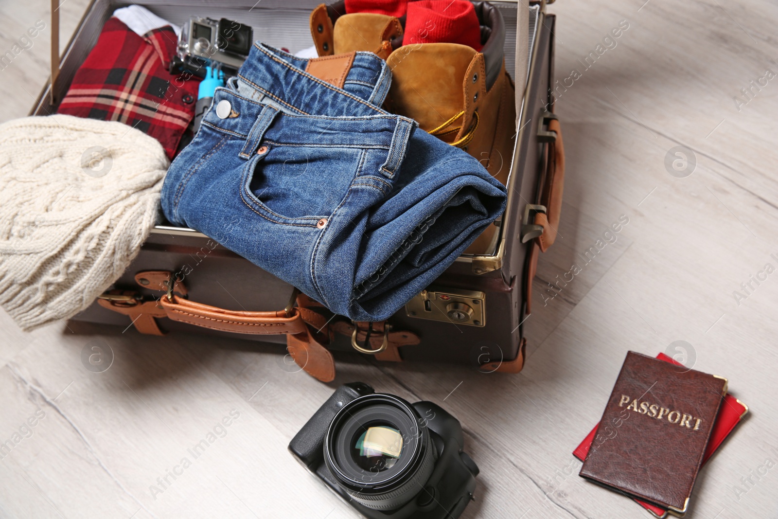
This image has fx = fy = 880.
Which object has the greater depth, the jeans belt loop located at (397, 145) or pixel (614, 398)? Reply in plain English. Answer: Looking at the jeans belt loop located at (397, 145) and pixel (614, 398), the one further back is pixel (614, 398).
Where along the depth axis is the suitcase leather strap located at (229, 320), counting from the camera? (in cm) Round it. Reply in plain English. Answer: The range from the camera to the suitcase leather strap located at (229, 320) is 76 centimetres.
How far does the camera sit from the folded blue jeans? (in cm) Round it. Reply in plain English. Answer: In camera coordinates, the folded blue jeans has a depth of 68 centimetres.
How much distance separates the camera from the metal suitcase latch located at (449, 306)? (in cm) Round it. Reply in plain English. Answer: The range from the camera to the metal suitcase latch located at (449, 306) is 72 centimetres.
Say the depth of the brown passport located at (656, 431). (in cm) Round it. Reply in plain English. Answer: The brown passport located at (656, 431) is at a depth of 77 centimetres.
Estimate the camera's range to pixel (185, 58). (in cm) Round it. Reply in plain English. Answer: Seen from the camera, pixel (185, 58) lies at a depth of 89 centimetres.
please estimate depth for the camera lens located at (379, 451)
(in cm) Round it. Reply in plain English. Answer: The distance from the camera to the camera lens located at (379, 451) is 71 centimetres.
